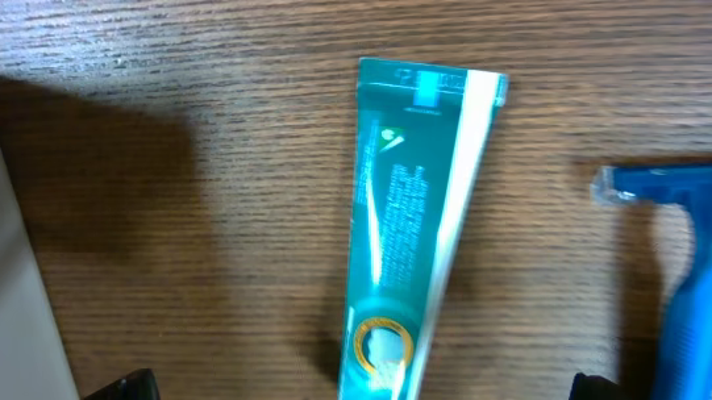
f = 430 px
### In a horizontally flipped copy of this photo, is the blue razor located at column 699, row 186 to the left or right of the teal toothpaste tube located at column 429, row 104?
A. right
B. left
B. left

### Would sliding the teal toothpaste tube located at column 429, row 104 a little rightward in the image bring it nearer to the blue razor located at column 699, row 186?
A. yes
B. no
A. yes

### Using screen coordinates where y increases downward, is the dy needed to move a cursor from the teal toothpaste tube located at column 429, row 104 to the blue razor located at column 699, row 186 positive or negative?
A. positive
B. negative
A. positive

